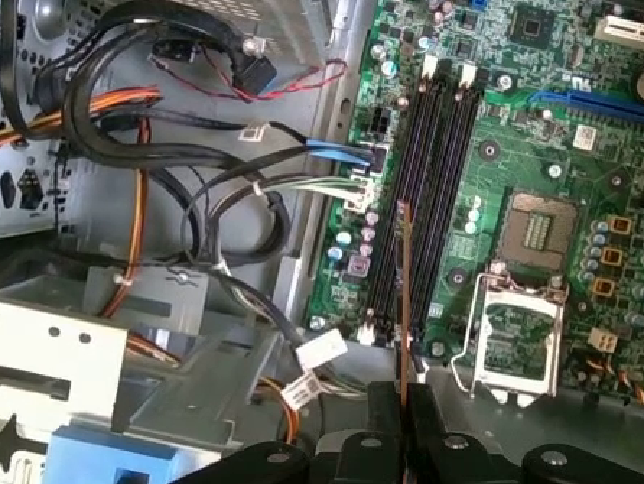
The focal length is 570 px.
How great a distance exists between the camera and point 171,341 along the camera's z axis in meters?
0.345

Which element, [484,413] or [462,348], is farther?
[462,348]

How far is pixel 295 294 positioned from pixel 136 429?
15.4cm

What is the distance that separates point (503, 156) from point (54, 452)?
0.255 meters

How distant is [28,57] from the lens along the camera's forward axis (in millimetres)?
269

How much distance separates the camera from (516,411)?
30.7 cm

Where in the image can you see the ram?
[403, 292]

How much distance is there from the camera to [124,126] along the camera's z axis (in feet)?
1.060

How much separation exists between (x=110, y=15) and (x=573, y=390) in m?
0.315

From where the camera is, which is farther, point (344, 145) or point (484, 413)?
point (344, 145)

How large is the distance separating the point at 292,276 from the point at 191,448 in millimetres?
153

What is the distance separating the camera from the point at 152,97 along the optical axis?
304mm

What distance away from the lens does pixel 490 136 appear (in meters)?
0.315

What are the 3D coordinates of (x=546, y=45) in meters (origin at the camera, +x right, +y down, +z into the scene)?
(0.125, -0.109, 0.306)

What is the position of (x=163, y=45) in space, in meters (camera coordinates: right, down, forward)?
(-0.080, -0.099, 0.290)

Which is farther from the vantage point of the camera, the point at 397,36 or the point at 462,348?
the point at 462,348

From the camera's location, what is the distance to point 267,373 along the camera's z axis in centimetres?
32.7

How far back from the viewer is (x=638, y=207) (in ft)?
1.038
